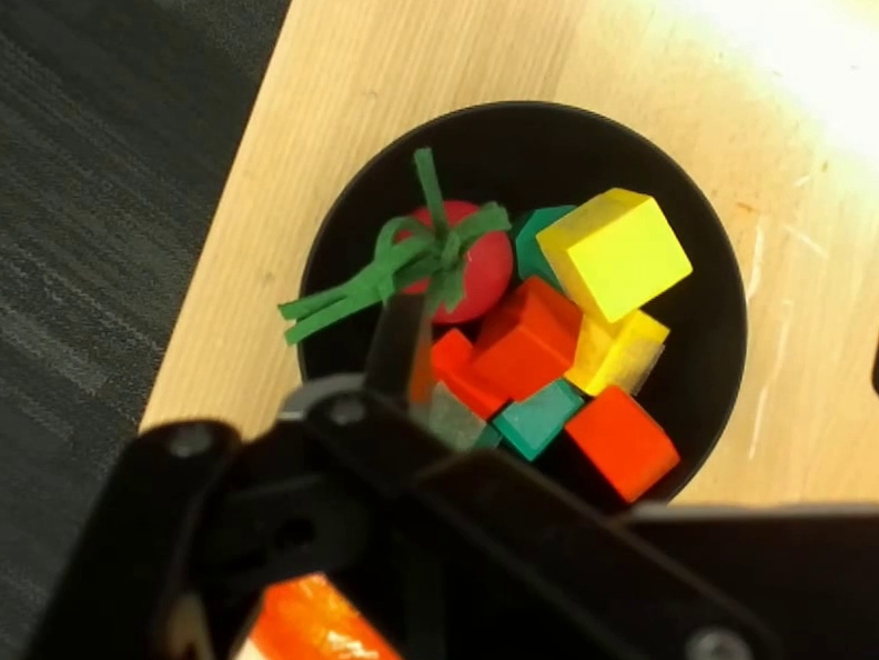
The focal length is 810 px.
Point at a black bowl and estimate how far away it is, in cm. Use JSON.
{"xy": [532, 156], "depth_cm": 34.4}
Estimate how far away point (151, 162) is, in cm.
116.4
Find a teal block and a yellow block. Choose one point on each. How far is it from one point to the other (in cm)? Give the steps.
Teal block: at (532, 419), depth ≈ 33.6 cm
Yellow block: at (620, 347), depth ≈ 33.7 cm
Difference in the image plane ≈ 4.7 cm
Depth difference = 33.7 - 33.6 = 0.1 cm
Total distance = √(difference in the image plane² + depth difference²) = √(4.7² + 0.1²) = 4.7 cm
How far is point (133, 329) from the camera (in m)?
1.151
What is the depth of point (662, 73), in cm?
39.4
